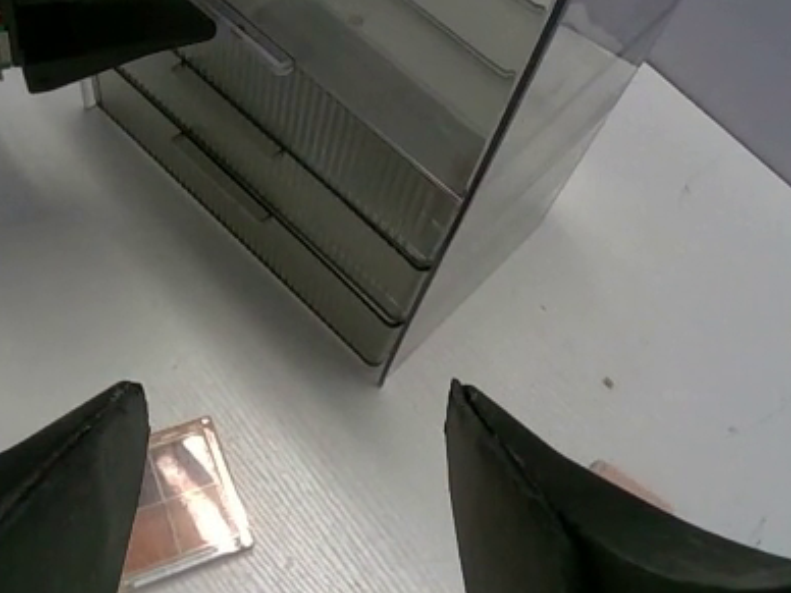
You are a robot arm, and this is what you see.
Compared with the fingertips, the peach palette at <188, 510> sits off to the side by 2.4 inches left.
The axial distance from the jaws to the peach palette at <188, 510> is 3.4 inches.
